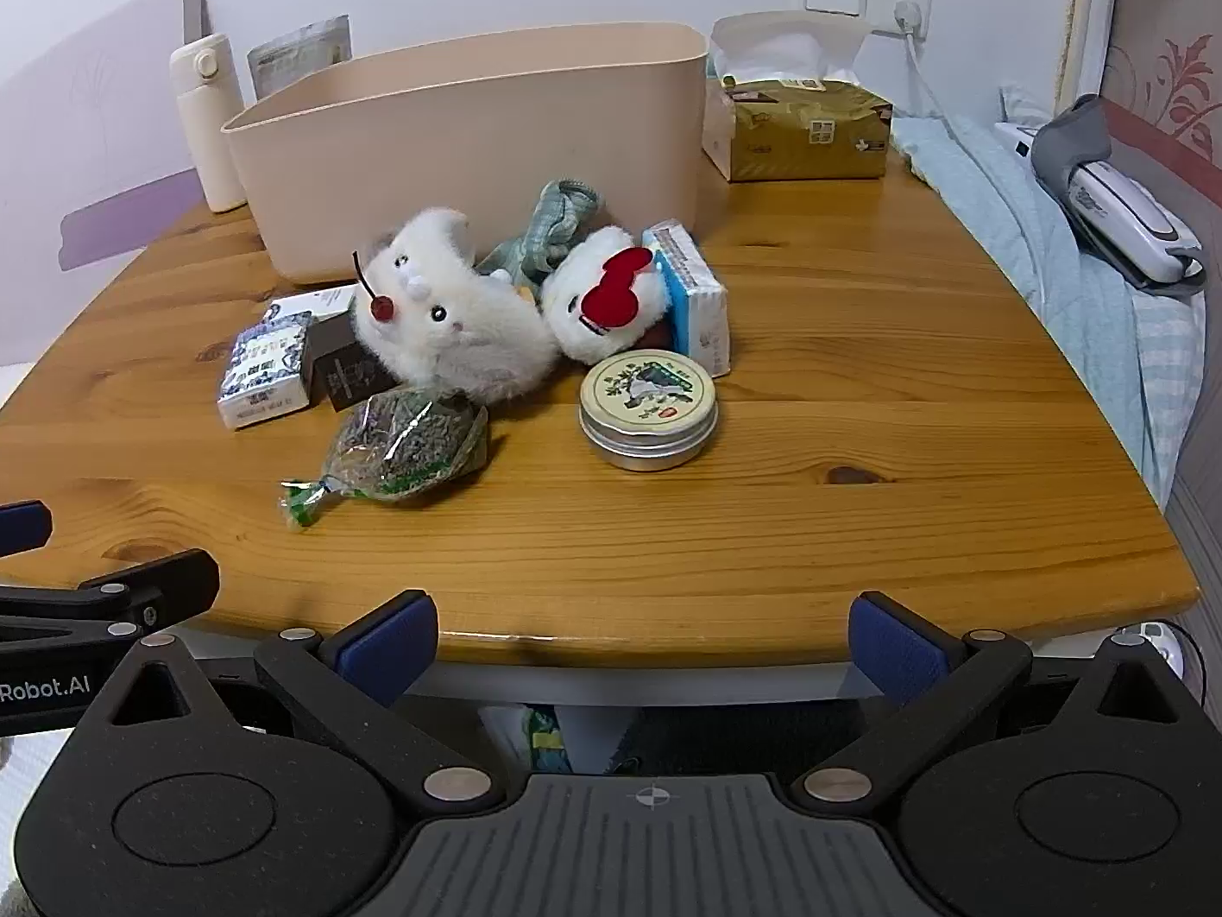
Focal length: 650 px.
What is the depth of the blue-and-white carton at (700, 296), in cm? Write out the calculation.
True span ~ 2.5 cm
Edges: (667, 306), (725, 290)
Span in pixels = sqrt((725 - 667)**2 + (306 - 290)**2) = 60 px
Depth = focal length * true span / span in pixels = 650 * 2.5 / 60 = 27.1 cm
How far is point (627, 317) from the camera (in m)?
0.248
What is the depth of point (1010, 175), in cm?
46.8
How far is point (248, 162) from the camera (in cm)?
29.1
